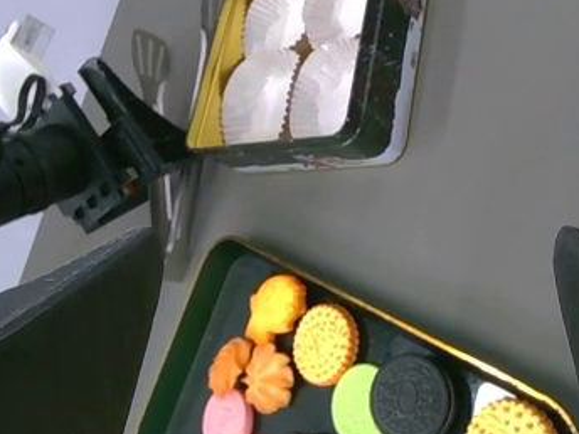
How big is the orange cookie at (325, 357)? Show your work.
Physical size ≈ 4.7 cm
Edges: (325, 305), (325, 386)
Size in pixels = 386 − 305 = 81 px
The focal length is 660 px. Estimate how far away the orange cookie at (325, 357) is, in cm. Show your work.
Depth = focal length × physical size / size in pixels = 660 × 4.7 / 81 = 38.3 cm
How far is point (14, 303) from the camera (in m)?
0.096
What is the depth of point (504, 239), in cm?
35.7
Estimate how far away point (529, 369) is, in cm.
32.4
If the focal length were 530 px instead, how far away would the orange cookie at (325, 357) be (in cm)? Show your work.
Depth = focal length × physical size / size in pixels = 530 × 4.7 / 81 = 30.8 cm
